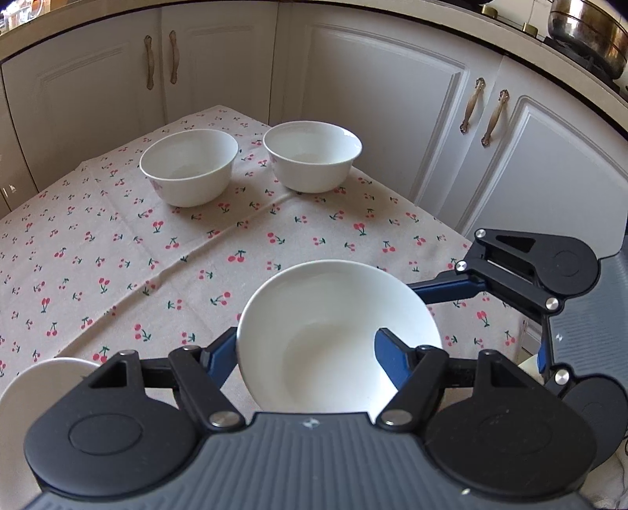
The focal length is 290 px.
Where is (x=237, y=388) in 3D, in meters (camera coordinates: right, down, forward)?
(-0.051, 0.086, 0.185)

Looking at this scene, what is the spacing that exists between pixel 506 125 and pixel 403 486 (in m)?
0.67

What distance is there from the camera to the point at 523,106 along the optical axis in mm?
410

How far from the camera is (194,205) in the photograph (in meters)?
0.28

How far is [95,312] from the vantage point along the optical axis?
0.664 feet

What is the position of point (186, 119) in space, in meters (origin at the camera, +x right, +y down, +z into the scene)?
(-0.217, -0.249, 0.430)

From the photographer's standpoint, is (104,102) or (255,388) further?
(104,102)

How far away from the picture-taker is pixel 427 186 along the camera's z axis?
0.70 metres

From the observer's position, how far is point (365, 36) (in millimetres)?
548

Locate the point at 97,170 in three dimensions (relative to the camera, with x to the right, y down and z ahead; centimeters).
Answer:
(-31.0, -13.4, 32.4)

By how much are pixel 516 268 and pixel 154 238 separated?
0.30 meters

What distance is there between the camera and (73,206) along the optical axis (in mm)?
278

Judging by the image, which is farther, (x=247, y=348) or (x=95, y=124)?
(x=95, y=124)

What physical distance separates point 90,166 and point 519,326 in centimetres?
58.4

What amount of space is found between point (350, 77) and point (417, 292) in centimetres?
70.3

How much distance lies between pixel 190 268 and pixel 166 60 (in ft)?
1.98

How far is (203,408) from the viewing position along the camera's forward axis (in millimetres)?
62

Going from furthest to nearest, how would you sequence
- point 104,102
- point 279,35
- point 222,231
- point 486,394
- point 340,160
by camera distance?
point 279,35 > point 104,102 > point 340,160 > point 222,231 > point 486,394

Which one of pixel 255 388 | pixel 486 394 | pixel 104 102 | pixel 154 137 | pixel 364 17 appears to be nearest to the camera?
pixel 486 394

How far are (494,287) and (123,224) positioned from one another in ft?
1.09

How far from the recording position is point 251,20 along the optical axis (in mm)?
591

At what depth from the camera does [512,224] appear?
1.874 ft

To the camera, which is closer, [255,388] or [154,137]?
[255,388]
